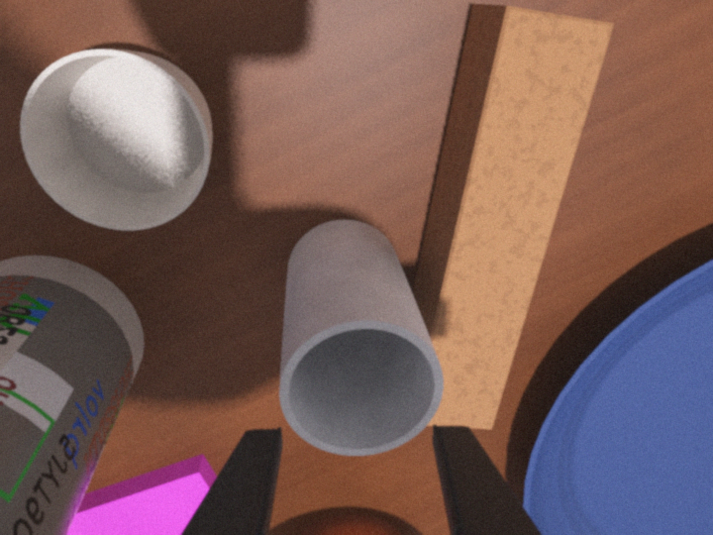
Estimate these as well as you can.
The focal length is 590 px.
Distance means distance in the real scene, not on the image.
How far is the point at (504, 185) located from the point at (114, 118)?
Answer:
113 mm
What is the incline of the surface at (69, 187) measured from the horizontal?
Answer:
85°
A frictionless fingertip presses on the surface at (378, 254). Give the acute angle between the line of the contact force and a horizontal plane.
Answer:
1°
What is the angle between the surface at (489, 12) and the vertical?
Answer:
0°
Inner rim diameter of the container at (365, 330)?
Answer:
35 mm
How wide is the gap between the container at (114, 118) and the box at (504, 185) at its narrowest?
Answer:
69 mm
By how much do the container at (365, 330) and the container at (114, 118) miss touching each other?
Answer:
36 mm
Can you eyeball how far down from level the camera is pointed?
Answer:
65°
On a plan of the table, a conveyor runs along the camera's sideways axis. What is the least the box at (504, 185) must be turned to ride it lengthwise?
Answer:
82°
